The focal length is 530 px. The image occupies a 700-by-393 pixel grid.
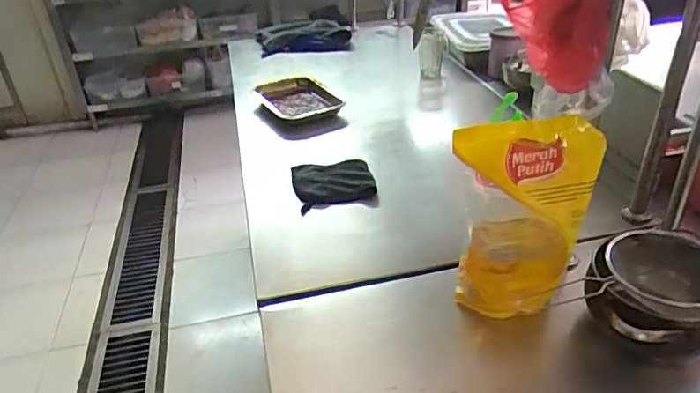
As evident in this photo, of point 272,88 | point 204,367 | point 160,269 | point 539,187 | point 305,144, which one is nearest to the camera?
point 539,187

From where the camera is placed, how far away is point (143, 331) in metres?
1.993

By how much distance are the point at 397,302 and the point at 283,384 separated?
228 mm

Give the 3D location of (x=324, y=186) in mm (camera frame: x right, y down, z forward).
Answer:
(-51, -21, 1070)

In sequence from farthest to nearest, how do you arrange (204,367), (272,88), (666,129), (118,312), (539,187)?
1. (118,312)
2. (204,367)
3. (272,88)
4. (666,129)
5. (539,187)

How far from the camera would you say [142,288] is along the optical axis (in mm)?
2302

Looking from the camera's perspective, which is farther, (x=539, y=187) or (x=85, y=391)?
(x=85, y=391)

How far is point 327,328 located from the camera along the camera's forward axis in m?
0.767

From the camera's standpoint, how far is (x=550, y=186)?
67.2 cm

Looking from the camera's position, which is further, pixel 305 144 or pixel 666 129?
pixel 305 144

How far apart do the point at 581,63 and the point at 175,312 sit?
75.15 inches

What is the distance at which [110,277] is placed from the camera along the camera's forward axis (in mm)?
2356

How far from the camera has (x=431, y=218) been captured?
0.988 m

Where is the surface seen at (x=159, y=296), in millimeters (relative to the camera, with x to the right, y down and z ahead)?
(-793, 416, 2190)

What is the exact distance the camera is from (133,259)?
251.8 centimetres

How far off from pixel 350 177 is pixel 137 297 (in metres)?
1.552

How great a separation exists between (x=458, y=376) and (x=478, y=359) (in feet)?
0.133

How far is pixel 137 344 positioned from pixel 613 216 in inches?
67.29

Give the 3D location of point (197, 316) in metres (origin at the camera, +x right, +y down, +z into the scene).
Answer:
(-0.618, 0.486, 2.130)

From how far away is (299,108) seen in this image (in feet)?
4.995

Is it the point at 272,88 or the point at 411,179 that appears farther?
the point at 272,88

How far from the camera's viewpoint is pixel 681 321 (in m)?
0.607

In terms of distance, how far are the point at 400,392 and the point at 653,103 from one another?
602 millimetres
